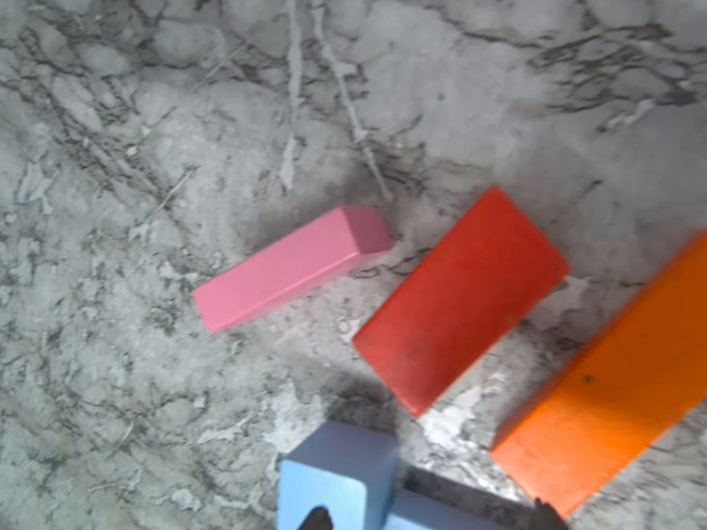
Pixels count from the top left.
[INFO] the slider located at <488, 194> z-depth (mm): no slider in view
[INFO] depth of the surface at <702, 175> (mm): 114
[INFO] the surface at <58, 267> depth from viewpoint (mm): 224
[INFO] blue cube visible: 1
